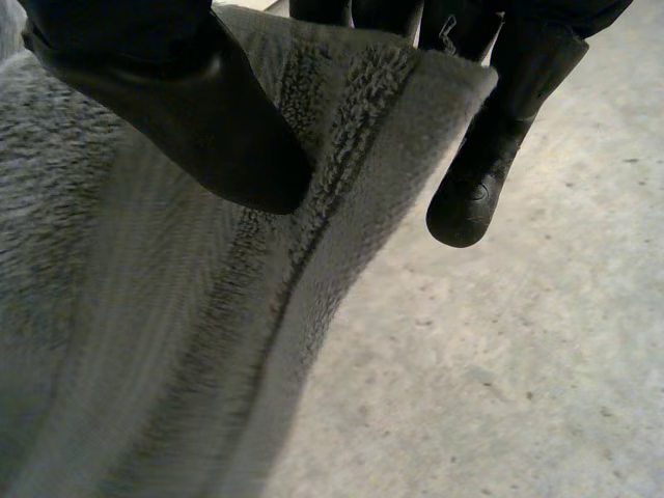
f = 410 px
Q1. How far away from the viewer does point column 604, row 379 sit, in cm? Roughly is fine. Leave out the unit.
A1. 62

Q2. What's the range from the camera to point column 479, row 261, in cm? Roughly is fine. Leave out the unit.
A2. 71

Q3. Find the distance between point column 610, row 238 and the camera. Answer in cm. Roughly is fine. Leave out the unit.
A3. 71

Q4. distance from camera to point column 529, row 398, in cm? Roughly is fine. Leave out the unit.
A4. 61

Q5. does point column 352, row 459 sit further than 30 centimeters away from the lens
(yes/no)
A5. Yes.

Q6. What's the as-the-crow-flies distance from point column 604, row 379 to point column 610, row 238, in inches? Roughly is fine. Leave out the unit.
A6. 10

